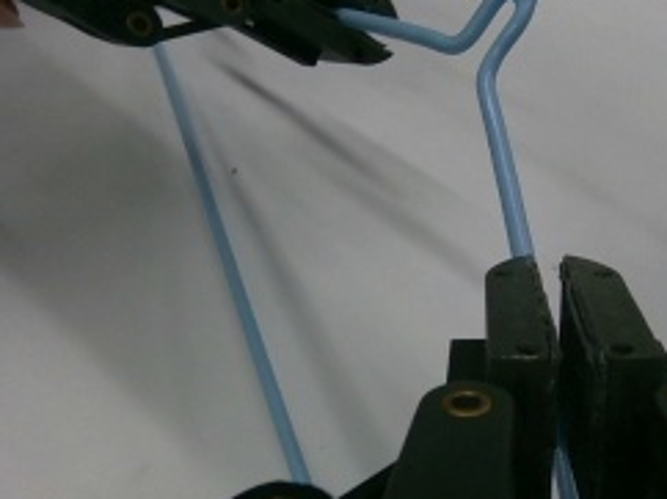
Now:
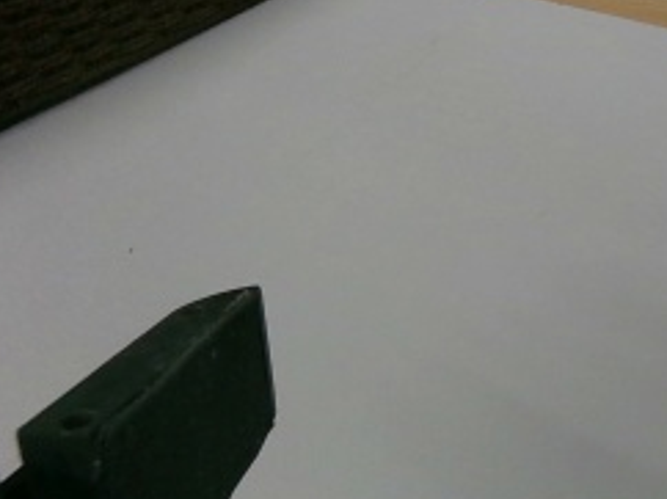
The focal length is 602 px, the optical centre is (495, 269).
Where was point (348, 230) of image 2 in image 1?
[521, 159]
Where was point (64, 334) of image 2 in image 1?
[169, 293]
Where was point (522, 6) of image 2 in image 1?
out of view
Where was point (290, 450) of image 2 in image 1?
hidden
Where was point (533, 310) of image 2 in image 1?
out of view
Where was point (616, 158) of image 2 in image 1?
out of view
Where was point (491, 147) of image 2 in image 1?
out of view
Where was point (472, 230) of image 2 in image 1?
out of view
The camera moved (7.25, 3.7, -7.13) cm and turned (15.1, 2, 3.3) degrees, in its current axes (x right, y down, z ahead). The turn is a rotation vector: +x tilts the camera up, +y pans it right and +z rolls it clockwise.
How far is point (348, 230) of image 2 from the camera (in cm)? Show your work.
Same point in image 1: (521, 159)
Lens distortion: small
Corrected for the turn = (521, 159) rotated by (-15.1, -2, -3.3) degrees = (498, 318)
Shift in x = 498 − 348 = 150 px
Pixels from centre = 498 − 495 = 3 px
Depth = (focal length × move right − pixels from centre × move ahead) ÷ shift = (602 × 7.25 − 3 × (-7.13)) ÷ 150 = (4364.5 − (-21.39)) ÷ 150 = 4385.89 ÷ 150 = 29.2 cm
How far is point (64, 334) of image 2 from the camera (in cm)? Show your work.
Same point in image 1: (169, 293)
Lens distortion: small
Corrected for the turn = (169, 293) rotated by (-15.1, -2, -3.3) degrees = (130, 481)
Shift in y = 481 − 334 = 147 px
Pixels from centre = 481 − 269 = 212 px
Depth = (focal length × move down − pixels from centre × move ahead) ÷ shift = (602 × 3.7 − 212 × (-7.13)) ÷ 147 = (2227.4 − (-1511.56)) ÷ 147 = 3738.96 ÷ 147 = 25.4 cm
